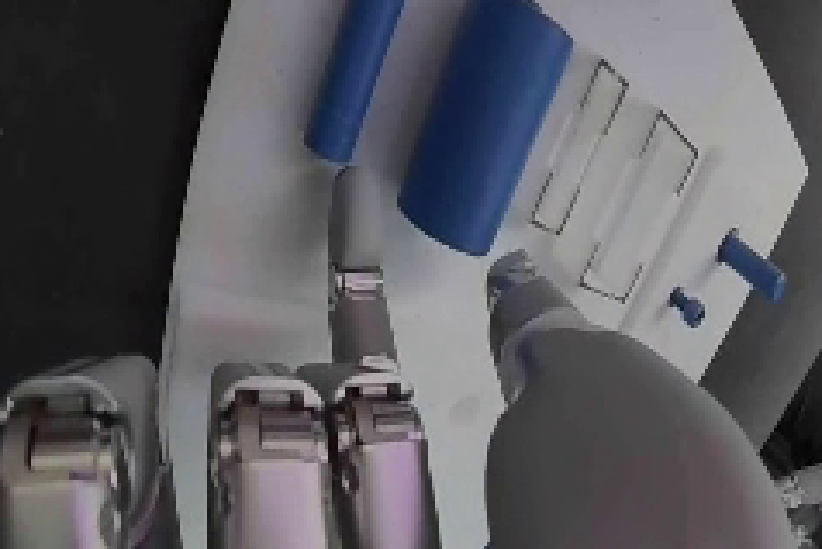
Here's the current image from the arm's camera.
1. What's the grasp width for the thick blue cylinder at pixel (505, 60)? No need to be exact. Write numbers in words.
Twenty-nine millimetres.
